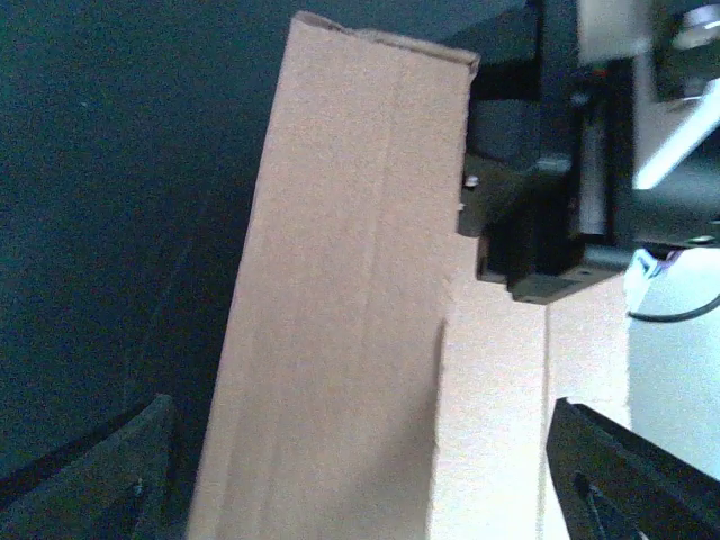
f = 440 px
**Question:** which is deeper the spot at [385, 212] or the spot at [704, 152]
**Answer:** the spot at [704, 152]

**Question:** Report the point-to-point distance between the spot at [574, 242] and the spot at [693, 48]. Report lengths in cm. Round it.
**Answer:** 5 cm

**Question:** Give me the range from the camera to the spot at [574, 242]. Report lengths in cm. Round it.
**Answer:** 12 cm

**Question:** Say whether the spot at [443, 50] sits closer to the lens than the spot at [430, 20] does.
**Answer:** yes

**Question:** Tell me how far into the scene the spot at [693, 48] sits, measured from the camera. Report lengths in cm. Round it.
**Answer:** 8 cm

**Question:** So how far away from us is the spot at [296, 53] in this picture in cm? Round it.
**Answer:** 11 cm

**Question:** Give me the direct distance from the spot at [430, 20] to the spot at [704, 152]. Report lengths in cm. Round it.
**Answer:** 18 cm

